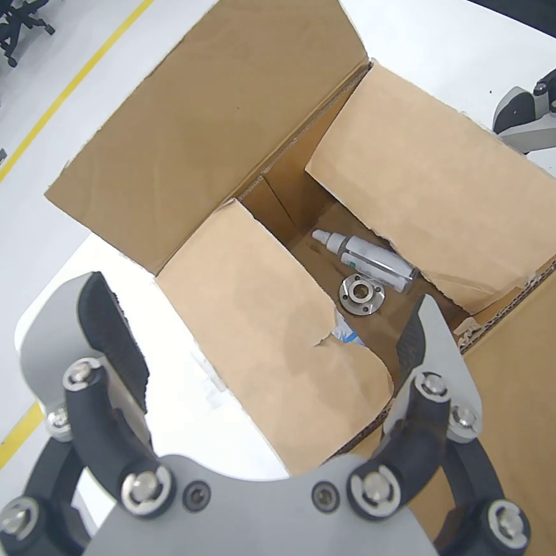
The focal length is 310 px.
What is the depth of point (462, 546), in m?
0.060
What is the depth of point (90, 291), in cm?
10.0
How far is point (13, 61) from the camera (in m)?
2.096
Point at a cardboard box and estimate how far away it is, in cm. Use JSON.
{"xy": [265, 131], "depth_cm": 29.5}
